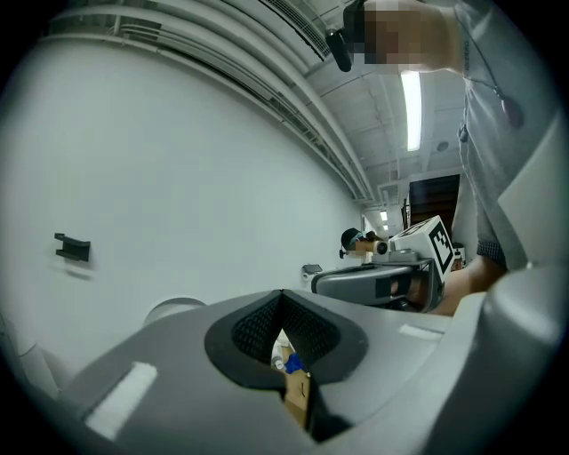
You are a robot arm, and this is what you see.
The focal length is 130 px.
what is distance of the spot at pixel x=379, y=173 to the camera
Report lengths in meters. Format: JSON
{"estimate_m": 2.25}

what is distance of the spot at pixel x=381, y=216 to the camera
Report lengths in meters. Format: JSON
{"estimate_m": 3.72}

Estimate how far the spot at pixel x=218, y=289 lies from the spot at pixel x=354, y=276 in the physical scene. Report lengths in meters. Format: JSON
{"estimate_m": 0.82}

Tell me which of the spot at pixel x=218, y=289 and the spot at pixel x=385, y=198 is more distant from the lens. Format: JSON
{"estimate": "spot at pixel x=385, y=198"}

